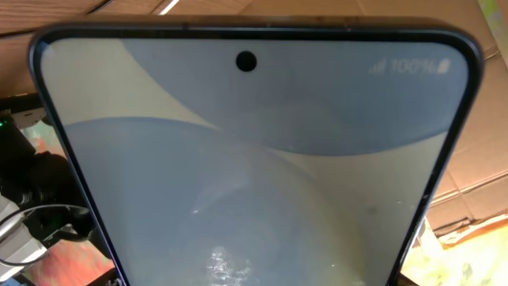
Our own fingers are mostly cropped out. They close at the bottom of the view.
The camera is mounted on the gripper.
> Tell me the distance from the camera to the phone. Report lengths in mm. Just the number.
58
> What vertical offset, in the gripper frame, lies between the phone and the gripper's approach axis in mm? Just the number. Count down as positive.
-53
